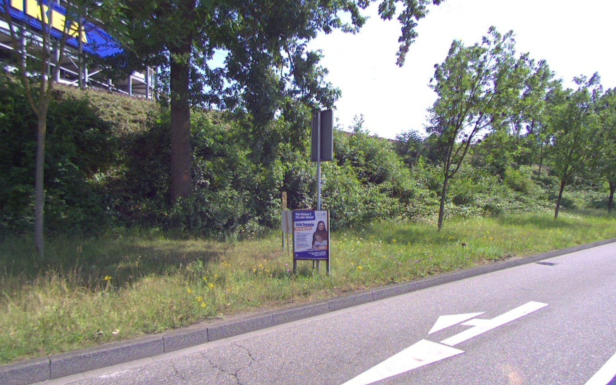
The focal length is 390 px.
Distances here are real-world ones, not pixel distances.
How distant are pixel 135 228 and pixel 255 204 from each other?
14.8 feet

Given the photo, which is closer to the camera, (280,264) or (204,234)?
(280,264)

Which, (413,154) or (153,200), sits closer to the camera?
(153,200)

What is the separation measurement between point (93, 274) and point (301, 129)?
5768mm

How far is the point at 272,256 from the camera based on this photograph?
885 cm

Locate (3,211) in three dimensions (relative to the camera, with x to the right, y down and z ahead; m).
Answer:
(-6.86, 0.41, 8.50)

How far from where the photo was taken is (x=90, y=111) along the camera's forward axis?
55.0 ft

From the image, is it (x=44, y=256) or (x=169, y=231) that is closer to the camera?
(x=44, y=256)

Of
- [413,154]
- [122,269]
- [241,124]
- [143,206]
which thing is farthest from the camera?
[413,154]

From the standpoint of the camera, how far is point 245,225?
12890 millimetres

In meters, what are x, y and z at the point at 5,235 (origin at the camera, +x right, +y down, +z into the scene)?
(-6.45, 0.88, 8.05)

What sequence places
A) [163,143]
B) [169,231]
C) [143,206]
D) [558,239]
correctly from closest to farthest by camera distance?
1. [169,231]
2. [143,206]
3. [558,239]
4. [163,143]

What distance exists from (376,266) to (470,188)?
16.6 meters

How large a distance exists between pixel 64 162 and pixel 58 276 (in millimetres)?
5466

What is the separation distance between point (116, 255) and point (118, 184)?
20.9 feet

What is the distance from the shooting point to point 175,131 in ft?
39.7

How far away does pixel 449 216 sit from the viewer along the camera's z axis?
1968 cm

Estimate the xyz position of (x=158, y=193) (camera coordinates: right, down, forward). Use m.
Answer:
(-4.72, 0.03, 12.17)

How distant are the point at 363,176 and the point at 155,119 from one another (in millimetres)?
10460

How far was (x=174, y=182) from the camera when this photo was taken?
40.0 feet

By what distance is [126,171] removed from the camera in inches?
556

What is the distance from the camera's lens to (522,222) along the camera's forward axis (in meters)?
21.2

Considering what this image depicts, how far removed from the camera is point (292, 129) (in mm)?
9042
